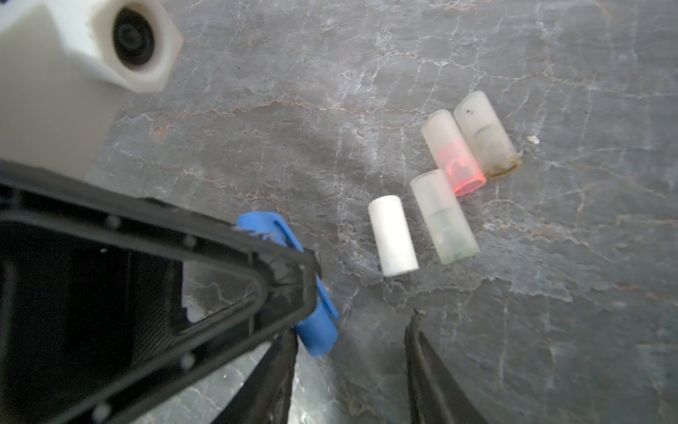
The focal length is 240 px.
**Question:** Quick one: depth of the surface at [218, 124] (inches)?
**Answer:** approx. 6.8 in

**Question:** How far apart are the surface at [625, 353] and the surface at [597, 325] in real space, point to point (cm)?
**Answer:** approx. 1.0 cm

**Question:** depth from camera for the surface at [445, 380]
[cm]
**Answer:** approx. 6.6 cm

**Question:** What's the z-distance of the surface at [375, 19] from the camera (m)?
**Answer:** approx. 0.162 m

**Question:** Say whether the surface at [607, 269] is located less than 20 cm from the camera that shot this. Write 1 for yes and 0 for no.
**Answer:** 1

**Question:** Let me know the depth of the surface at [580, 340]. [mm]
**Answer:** approx. 86 mm

